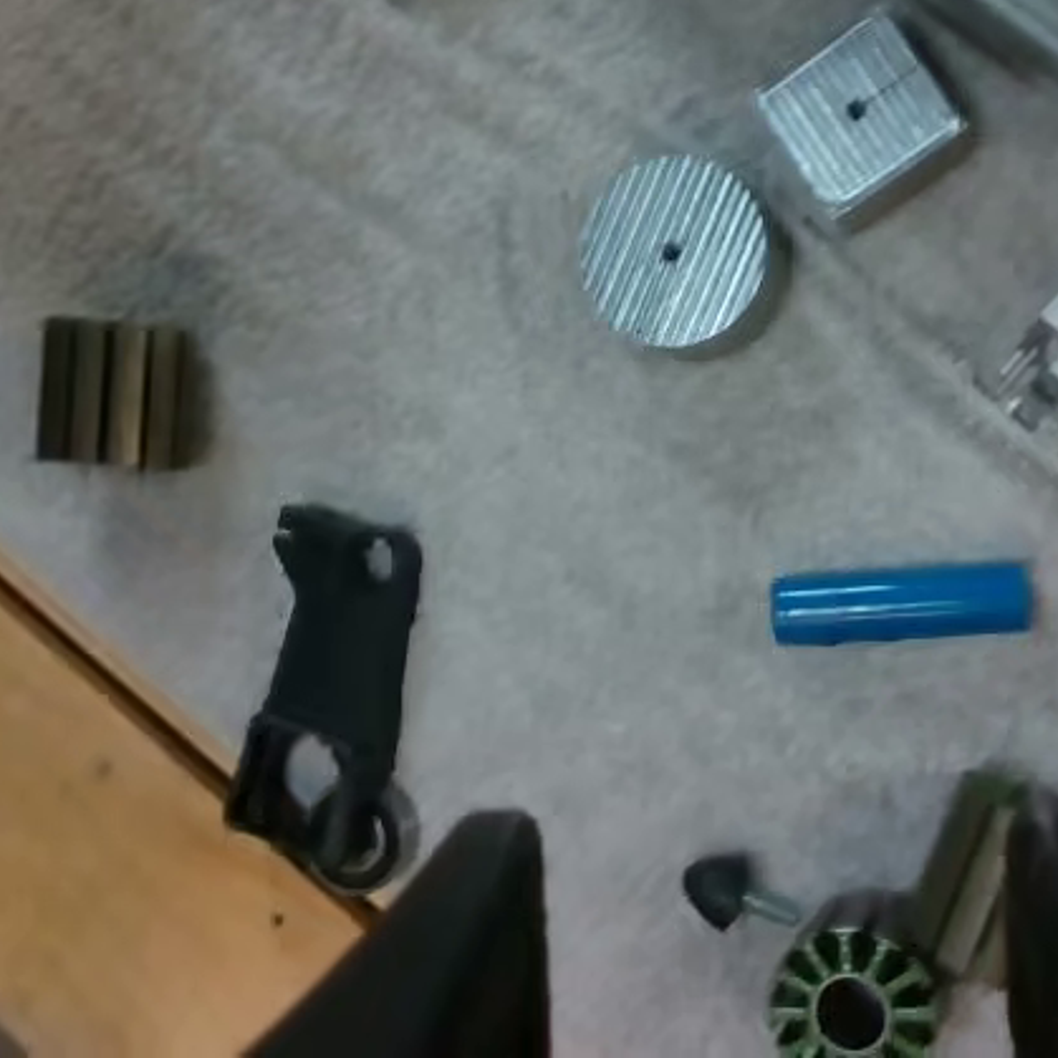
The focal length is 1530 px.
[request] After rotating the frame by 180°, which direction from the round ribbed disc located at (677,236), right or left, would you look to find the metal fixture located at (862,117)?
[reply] Left.
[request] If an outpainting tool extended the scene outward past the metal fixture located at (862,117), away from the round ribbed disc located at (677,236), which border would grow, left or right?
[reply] Right.
